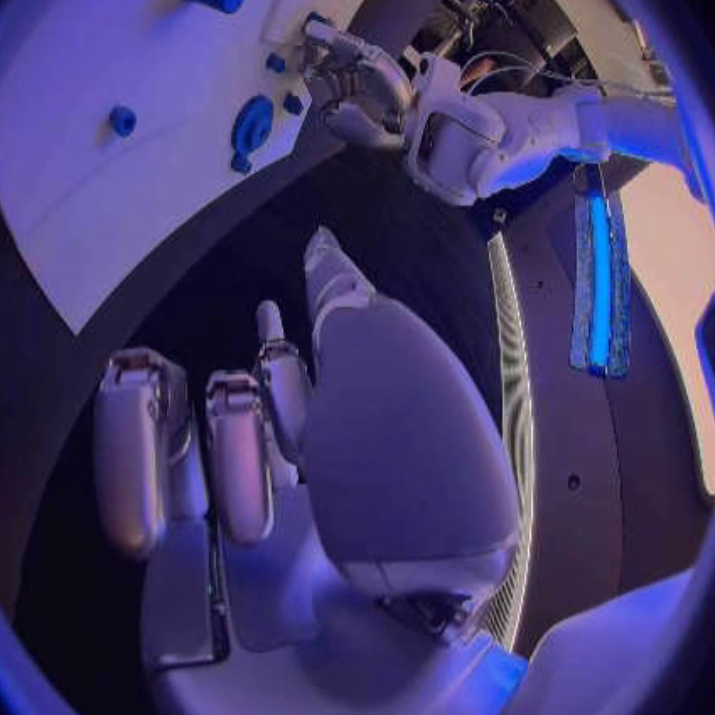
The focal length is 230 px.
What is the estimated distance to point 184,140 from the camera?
0.406ft

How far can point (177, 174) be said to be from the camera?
0.467 feet

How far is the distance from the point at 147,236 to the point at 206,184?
3.40 inches

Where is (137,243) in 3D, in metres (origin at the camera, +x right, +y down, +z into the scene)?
(-0.206, -0.087, 0.140)

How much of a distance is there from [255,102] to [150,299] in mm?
238

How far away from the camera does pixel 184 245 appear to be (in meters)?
0.24

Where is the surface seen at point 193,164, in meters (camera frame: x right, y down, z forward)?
(-0.157, -0.153, 0.153)

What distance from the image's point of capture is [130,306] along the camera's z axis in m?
0.18

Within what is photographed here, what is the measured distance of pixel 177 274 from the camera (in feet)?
0.85

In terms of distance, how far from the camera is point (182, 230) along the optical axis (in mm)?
215

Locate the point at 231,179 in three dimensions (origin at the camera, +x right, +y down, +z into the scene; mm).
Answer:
(-162, -190, 235)

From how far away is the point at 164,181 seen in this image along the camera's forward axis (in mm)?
131

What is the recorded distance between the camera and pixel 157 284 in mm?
219

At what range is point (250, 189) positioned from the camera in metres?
0.32
